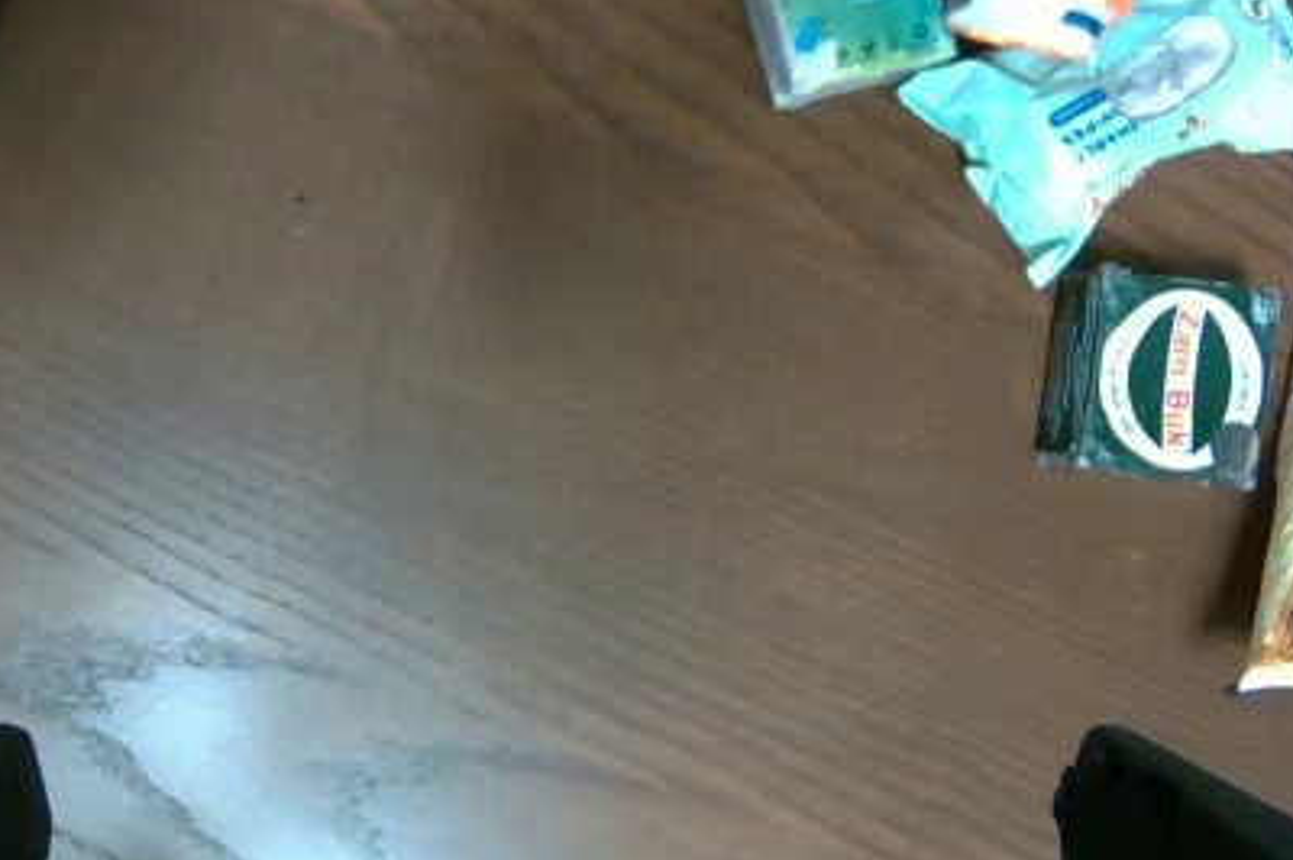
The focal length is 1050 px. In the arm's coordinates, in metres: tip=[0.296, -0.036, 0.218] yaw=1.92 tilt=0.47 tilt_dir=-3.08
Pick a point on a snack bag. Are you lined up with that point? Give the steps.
Snack bag: at (1200, 79)
Spot straight below the gripper: (431, 521)
Error right in the picture ≈ 0.220 m
Error up in the picture ≈ 0.134 m
Picture right, in the arm's axes = (cos(yaw), sin(yaw)) = (cos(1.92), sin(1.92)) = (-0.342, 0.940)
Picture up, in the arm's axes = (-sin(yaw), cos(yaw)) = (-0.940, -0.342)
Move = error right × picture right + error up × picture up = 0.220 × (-0.342, 0.940) + 0.134 × (-0.940, -0.342) = (-0.201, 0.161) m
Goal = tip + move = (0.296, -0.036) + (-0.201, 0.161) = (0.095, 0.125) m
Length of the move = √((-0.201)² + 0.161²) = 0.258 m
Lined up (within 0.02 m)? 0.258 ≥ 0.02, so no
